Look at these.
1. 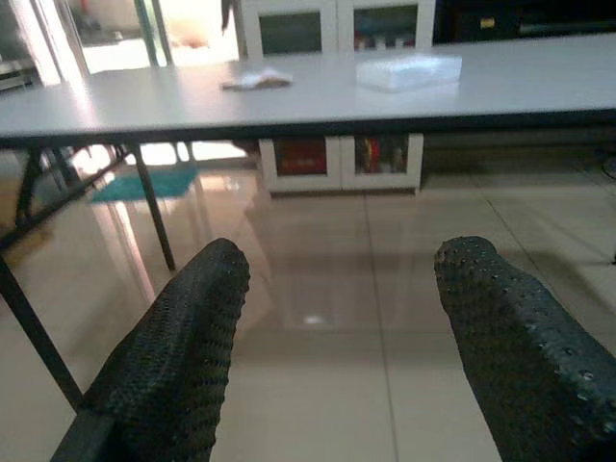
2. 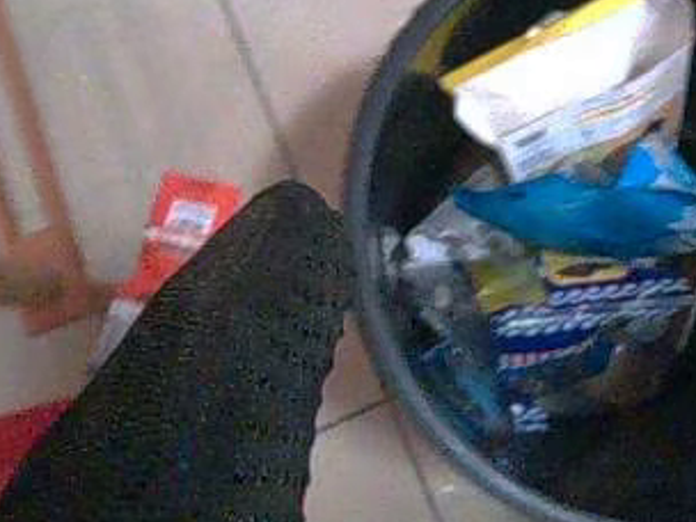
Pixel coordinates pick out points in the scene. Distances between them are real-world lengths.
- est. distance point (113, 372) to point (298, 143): 552 millimeters
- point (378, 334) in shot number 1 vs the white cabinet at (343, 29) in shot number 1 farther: The white cabinet at (343, 29) in shot number 1
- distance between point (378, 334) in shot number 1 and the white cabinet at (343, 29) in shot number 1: 1011 millimeters
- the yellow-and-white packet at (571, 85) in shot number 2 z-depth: 408 millimeters
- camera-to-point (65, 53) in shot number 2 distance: 630 millimeters
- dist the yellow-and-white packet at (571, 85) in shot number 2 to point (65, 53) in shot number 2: 367 millimeters
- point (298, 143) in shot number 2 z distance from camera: 621 millimeters
